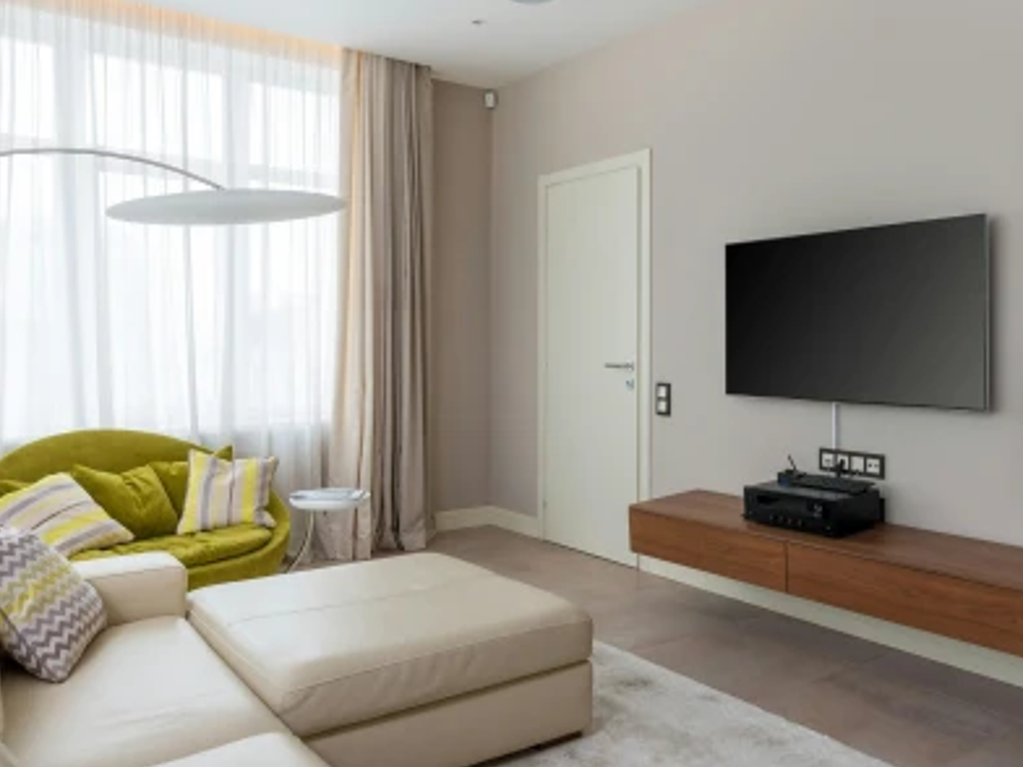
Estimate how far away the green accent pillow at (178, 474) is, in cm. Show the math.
Edge pixels: (163, 488), (232, 446)
Actual span ≈ 37.6 cm
Span in the image = √((232 − 163)² + (488 − 446)²) = 81 px
Focal length ≈ 930 px
Distance = focal length × actual span / span in the image = 930 × 37.6 / 81 = 431.7 cm
